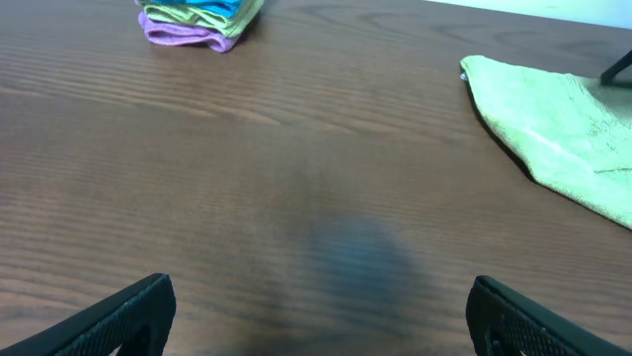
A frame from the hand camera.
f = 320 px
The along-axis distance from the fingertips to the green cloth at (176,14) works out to 312 millimeters.
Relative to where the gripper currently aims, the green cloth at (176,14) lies 153 millimeters to the left and 80 millimeters up.
